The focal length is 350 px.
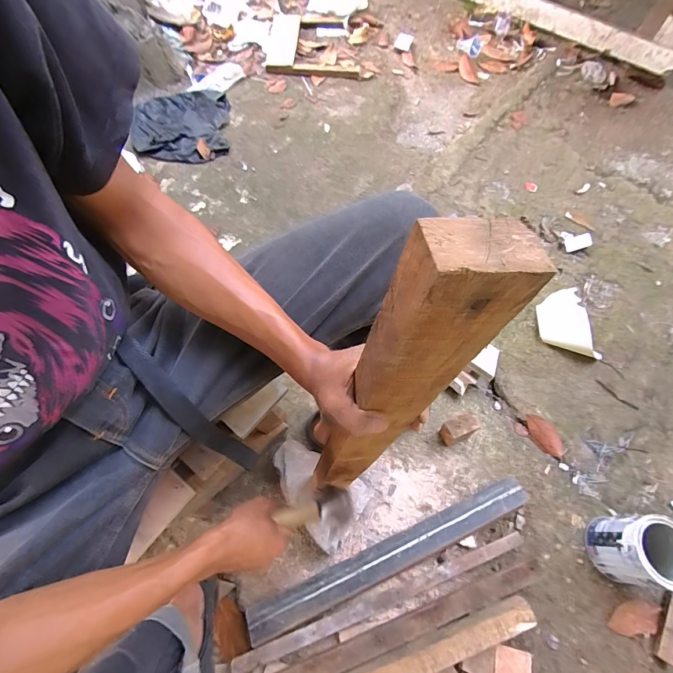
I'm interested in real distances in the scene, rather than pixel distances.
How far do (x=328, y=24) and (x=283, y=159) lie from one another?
0.74 meters

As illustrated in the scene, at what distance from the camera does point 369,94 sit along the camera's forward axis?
1.31 meters

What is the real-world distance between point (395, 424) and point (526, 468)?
0.59 m

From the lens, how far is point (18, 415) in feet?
0.92

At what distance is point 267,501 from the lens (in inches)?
18.15

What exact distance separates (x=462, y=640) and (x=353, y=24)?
1972mm

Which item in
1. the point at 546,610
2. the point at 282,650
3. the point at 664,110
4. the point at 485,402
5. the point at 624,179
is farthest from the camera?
the point at 664,110

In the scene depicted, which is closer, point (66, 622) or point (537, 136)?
point (66, 622)

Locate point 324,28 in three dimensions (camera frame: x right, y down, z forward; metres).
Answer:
(-0.048, -1.236, 1.416)

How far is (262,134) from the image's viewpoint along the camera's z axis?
121.3 centimetres

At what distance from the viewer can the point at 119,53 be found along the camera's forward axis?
0.26m

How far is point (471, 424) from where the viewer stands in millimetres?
725

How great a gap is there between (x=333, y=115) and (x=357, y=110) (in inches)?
3.92

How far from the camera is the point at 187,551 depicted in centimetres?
36.2

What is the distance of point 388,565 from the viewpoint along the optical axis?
63.0 cm

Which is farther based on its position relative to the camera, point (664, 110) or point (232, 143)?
point (664, 110)

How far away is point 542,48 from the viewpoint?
1495 mm

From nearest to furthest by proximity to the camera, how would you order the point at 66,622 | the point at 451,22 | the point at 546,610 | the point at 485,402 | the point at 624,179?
the point at 66,622, the point at 546,610, the point at 485,402, the point at 624,179, the point at 451,22

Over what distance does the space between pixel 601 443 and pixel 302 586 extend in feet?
2.31

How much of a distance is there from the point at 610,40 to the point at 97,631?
7.444ft

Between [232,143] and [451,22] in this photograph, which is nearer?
[232,143]

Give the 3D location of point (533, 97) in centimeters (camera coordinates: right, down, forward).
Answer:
(74.4, -90.4, 133.1)

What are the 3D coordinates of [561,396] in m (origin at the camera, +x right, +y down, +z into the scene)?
(0.535, 0.142, 0.838)
